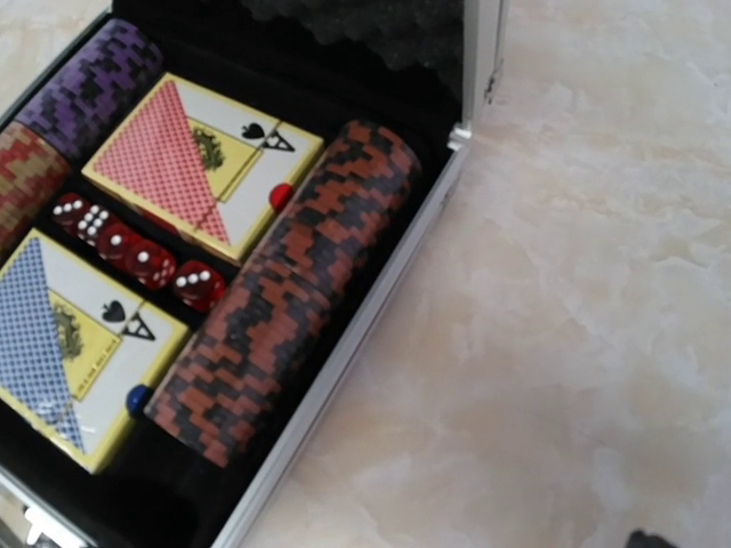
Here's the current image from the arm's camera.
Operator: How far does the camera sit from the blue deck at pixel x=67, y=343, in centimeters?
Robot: 21.2
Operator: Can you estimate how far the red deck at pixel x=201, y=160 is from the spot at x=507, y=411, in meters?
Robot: 0.164
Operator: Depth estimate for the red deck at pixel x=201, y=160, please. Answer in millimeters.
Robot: 242
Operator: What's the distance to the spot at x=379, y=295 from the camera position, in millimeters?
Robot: 210
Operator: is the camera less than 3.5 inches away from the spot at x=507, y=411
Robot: Nope.
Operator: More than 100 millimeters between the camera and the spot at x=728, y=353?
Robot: Yep.
